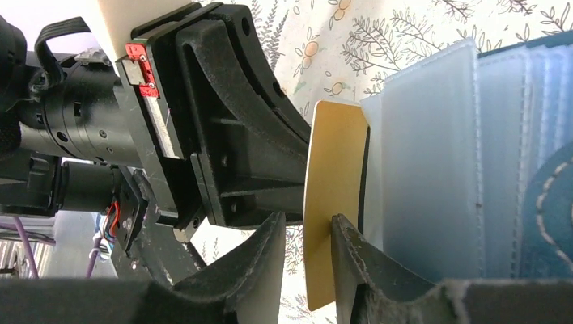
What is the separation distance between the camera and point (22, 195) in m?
0.39

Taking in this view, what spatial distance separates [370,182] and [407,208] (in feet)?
0.09

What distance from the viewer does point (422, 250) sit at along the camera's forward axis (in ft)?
0.43

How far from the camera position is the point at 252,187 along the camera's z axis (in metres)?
0.17

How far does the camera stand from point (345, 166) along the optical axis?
153 mm

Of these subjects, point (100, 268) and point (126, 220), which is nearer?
point (126, 220)

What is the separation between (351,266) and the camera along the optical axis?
0.287ft

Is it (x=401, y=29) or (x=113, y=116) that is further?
(x=401, y=29)

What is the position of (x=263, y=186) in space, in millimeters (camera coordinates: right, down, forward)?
(-11, 12, 172)

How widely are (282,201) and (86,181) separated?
352 mm

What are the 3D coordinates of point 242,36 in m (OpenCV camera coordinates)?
(-0.019, -0.054, 0.155)

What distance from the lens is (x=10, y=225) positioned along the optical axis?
690 millimetres

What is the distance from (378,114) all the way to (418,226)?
0.166 ft

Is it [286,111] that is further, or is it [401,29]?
[401,29]

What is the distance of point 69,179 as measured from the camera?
0.43 m

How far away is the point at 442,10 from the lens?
0.18 metres

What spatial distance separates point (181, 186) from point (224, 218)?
2.7 cm

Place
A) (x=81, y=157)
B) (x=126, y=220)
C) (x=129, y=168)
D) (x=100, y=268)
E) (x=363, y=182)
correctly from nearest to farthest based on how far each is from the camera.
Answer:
1. (x=363, y=182)
2. (x=81, y=157)
3. (x=126, y=220)
4. (x=129, y=168)
5. (x=100, y=268)

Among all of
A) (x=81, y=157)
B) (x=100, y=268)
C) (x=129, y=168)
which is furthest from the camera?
(x=100, y=268)

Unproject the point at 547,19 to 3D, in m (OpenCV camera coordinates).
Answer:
(0.110, -0.060, 0.142)

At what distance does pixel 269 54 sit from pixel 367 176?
6.46 inches

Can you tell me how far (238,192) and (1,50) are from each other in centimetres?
11.3

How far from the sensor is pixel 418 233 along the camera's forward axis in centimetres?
13.2
